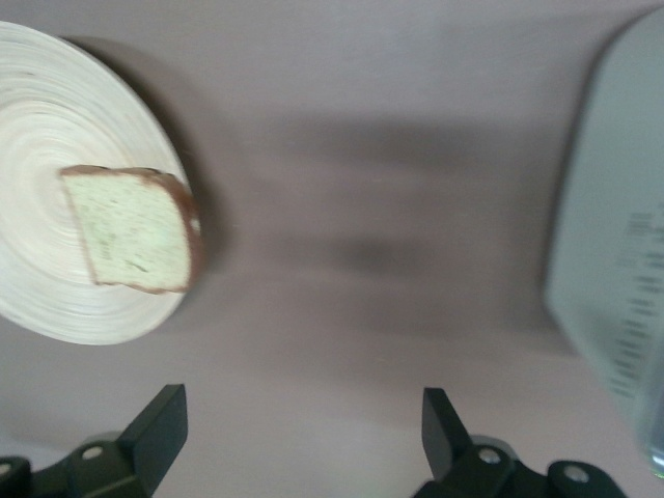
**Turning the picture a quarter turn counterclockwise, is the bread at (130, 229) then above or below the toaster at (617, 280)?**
below

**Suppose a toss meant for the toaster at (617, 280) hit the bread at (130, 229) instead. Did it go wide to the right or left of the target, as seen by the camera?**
left

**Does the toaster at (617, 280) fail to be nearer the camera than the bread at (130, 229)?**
no

